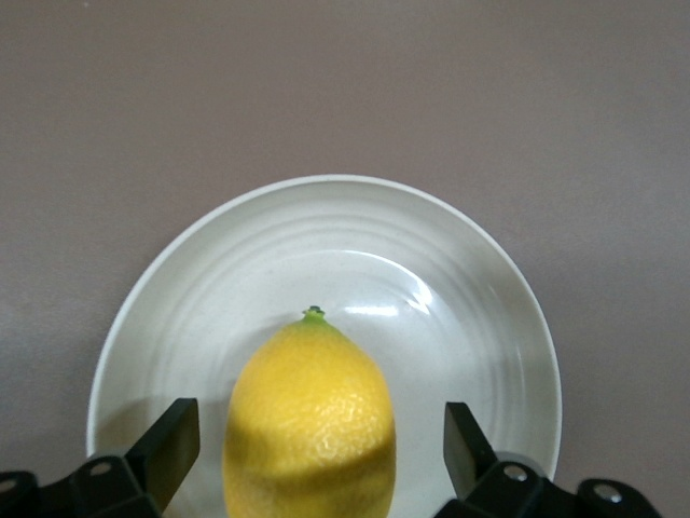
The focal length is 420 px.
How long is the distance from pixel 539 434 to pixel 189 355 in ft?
0.52

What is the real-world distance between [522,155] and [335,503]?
0.20m

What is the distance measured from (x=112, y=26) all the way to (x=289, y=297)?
0.15 metres

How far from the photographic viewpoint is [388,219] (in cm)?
19.2

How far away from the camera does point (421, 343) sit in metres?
0.20

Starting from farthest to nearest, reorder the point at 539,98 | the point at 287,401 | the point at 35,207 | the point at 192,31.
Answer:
the point at 539,98
the point at 192,31
the point at 35,207
the point at 287,401

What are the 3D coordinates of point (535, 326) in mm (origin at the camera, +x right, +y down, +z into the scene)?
(86, 29, 192)

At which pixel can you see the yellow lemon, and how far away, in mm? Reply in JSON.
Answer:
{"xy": [311, 427], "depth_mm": 128}

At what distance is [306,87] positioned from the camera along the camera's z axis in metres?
0.21

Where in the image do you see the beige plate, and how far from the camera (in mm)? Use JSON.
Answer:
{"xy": [496, 325], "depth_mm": 198}

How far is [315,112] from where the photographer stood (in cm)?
20.9

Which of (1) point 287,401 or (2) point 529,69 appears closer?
(1) point 287,401

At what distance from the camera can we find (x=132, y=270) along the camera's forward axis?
18.2 centimetres

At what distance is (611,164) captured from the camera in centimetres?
24.7

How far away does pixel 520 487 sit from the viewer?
0.326ft

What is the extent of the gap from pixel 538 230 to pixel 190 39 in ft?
0.67

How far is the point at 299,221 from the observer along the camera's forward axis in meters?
0.18

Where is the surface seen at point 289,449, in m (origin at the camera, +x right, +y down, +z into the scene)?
(-0.018, 0.056, 0.126)

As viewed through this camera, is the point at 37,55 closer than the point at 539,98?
Yes
